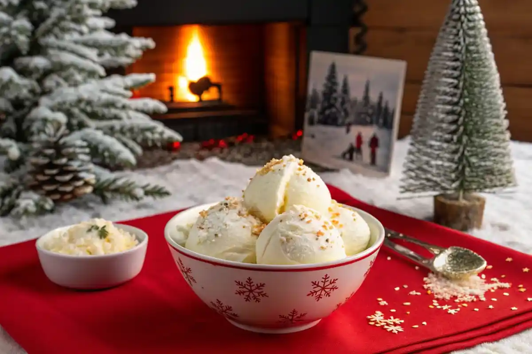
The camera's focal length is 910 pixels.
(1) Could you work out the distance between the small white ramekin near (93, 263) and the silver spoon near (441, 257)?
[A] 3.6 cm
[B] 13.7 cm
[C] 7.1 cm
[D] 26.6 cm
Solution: D
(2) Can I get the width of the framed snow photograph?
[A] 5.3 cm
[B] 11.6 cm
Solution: B
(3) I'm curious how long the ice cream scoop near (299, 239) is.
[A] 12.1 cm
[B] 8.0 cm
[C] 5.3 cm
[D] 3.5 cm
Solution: C
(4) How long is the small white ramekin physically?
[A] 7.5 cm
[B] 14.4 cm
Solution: A
